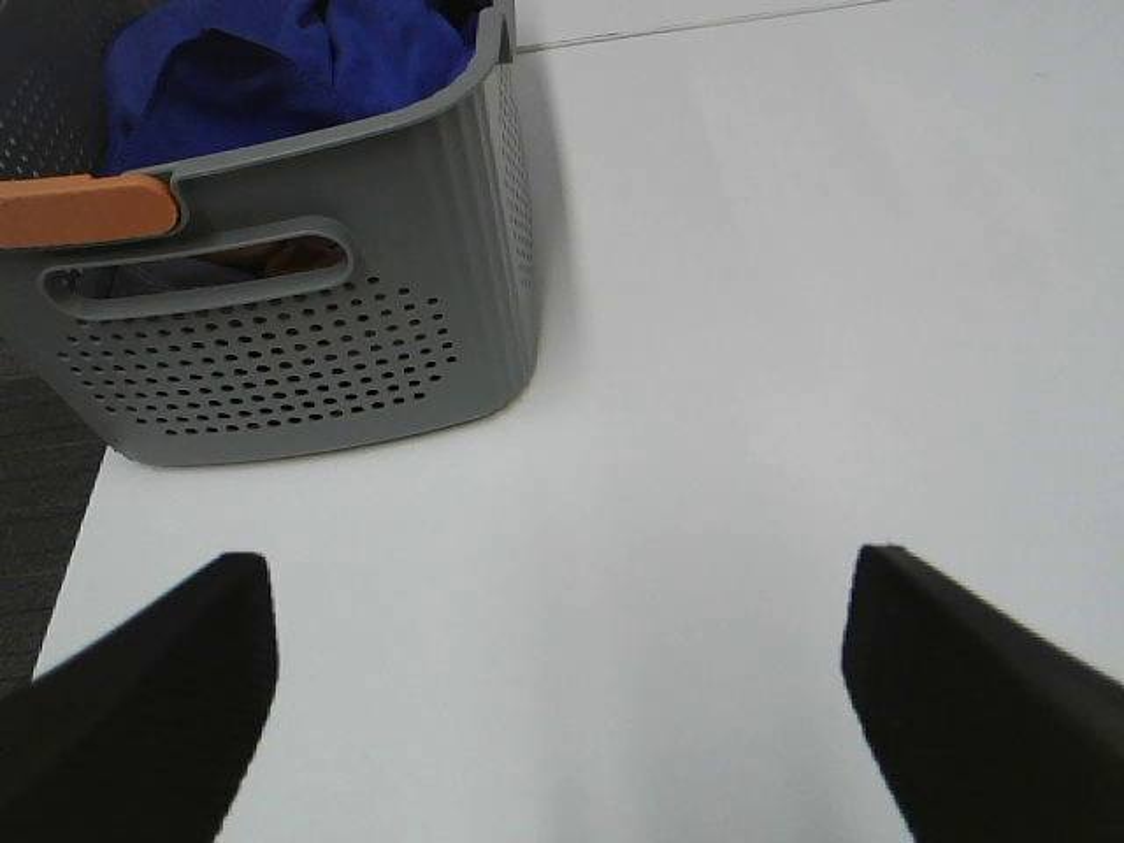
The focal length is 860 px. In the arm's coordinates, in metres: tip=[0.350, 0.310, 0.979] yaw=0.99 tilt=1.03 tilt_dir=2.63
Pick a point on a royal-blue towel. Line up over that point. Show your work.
Royal-blue towel: pixel (266, 71)
Going straight down, the gripper lands: below the picture
Error right in the picture ≈ -0.174 m
Error up in the picture ≈ 0.378 m
Picture right, in the arm's axes = (cos(yaw), sin(yaw)) = (cos(0.99), sin(0.99)) = (0.549, 0.836)
Picture up, in the arm's axes = (-sin(yaw), cos(yaw)) = (-0.836, 0.549)
Move = error right · picture right + error up · picture up = -0.174 · (0.549, 0.836) + 0.378 · (-0.836, 0.549) = (-0.412, 0.062) m
Goal = tip + move = (0.350, 0.310) + (-0.412, 0.062) = (-0.062, 0.372) m
Length of the move = √((-0.412)² + 0.062²) = 0.417 m
Already lined up (within 0.02 m)? 0.417 ≥ 0.02, so no
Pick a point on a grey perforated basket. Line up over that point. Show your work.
Grey perforated basket: pixel (297, 334)
Going straight down, the gripper lands: below the picture
Error right in the picture ≈ -0.130 m
Error up in the picture ≈ 0.200 m
Picture right, in the arm's axes = (cos(yaw), sin(yaw)) = (cos(0.99), sin(0.99)) = (0.549, 0.836)
Picture up, in the arm's axes = (-sin(yaw), cos(yaw)) = (-0.836, 0.549)
Move = error right · picture right + error up · picture up = -0.130 · (0.549, 0.836) + 0.200 · (-0.836, 0.549) = (-0.239, 0.001) m
Goal = tip + move = (0.350, 0.310) + (-0.239, 0.001) = (0.111, 0.311) m
Length of the move = √((-0.239)² + 0.001²) = 0.239 m
Already lined up (within 0.02 m)? 0.239 ≥ 0.02, so no
